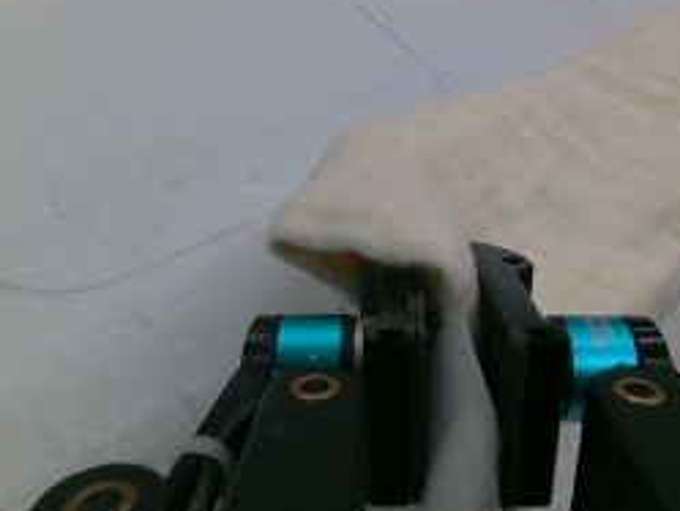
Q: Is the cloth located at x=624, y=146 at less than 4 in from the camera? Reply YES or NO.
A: NO.
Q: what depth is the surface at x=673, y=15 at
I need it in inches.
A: The surface at x=673, y=15 sits about 8.6 in away.
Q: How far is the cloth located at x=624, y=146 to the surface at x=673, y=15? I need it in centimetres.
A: 8.4 cm
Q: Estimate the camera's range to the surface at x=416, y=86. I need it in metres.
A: It's 0.192 m away.
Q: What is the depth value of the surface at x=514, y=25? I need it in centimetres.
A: The depth is 22.2 cm.
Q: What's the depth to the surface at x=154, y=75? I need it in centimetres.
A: Roughly 17.9 cm.
